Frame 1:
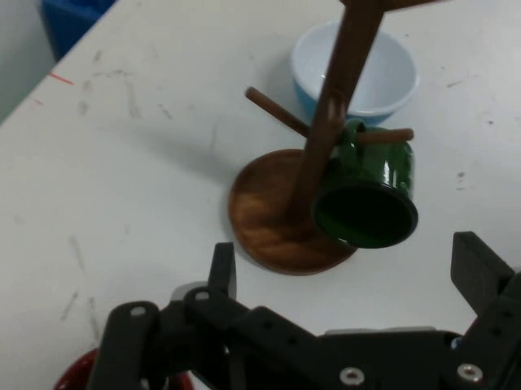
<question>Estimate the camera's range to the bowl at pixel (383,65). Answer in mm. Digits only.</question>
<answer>591</answer>
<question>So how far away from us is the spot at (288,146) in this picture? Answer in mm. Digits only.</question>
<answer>566</answer>
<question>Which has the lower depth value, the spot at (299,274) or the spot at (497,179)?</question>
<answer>spot at (299,274)</answer>
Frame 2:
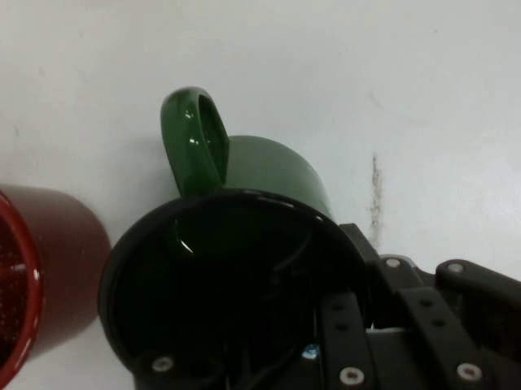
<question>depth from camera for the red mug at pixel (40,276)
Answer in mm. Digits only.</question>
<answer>185</answer>
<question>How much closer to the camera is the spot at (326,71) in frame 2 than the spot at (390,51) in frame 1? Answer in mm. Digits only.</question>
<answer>317</answer>
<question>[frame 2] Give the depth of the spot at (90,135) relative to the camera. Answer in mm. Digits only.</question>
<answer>275</answer>
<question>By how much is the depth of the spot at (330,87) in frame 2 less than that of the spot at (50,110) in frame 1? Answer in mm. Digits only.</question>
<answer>281</answer>
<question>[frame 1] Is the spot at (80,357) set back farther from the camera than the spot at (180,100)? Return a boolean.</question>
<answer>false</answer>
